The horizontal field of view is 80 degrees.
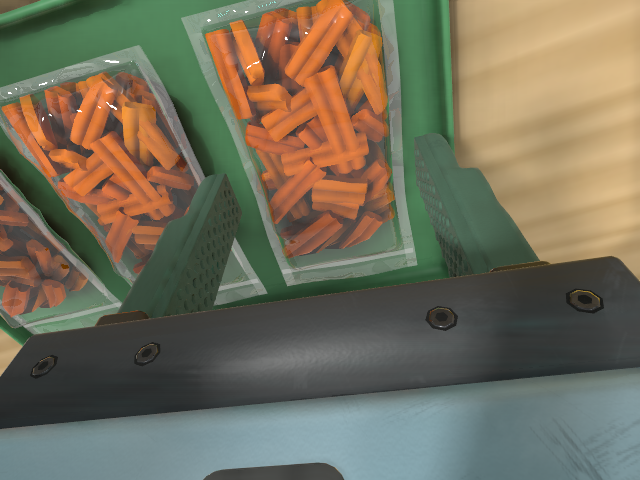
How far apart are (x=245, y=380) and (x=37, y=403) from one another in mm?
36

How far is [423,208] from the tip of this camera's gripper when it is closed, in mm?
64

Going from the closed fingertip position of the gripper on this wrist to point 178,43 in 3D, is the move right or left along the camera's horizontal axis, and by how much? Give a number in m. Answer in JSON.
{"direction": "left", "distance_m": 0.054}

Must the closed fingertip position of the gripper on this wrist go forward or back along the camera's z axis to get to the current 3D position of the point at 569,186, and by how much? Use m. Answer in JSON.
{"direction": "forward", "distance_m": 0.034}

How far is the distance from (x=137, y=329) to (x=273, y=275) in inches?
5.82

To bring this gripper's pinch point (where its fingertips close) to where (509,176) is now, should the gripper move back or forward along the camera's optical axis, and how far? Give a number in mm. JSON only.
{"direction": "forward", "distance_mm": 31}

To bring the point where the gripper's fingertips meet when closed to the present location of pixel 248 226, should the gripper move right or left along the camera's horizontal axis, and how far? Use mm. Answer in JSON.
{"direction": "left", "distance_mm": 38}

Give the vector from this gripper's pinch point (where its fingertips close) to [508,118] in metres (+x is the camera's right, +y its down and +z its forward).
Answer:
(0.081, -0.028, 0.013)

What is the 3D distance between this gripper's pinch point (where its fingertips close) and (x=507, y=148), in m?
0.089

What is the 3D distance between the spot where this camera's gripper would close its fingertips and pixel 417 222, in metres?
0.068

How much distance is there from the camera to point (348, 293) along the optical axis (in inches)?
2.65

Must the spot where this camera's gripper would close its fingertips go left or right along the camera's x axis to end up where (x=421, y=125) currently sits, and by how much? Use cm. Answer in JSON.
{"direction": "right", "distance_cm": 4.3}

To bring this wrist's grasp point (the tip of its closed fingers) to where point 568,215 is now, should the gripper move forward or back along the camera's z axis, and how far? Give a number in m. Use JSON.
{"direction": "forward", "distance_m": 0.045}

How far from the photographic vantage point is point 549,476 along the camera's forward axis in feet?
0.131

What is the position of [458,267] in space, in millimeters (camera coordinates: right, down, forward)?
(35, 7, 95)

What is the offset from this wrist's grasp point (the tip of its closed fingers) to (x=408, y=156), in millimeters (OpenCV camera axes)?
(39, -13, 21)

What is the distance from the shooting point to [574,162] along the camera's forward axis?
0.177 metres

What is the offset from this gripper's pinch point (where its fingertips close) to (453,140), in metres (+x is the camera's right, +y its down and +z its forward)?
(0.054, -0.016, 0.006)

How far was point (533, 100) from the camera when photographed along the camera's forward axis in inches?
6.26

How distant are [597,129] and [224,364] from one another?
0.613 ft
